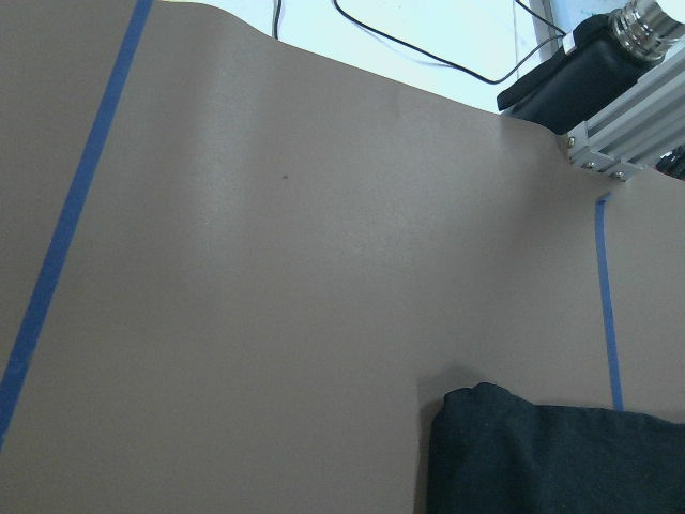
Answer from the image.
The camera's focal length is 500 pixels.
the surface at (153, 276) depth from viewpoint: 0.294 metres
sensor-to-surface at (274, 323) distance: 0.309 metres
camera-to-surface at (591, 368) distance: 0.381 metres
camera range gap the surface at (39, 57) over the surface at (65, 419): 0.060 metres
distance the surface at (65, 419) to the surface at (104, 195): 0.129 metres
distance from camera to the surface at (280, 292): 0.317 metres
true distance the surface at (280, 292) to the surface at (153, 276): 0.077 metres
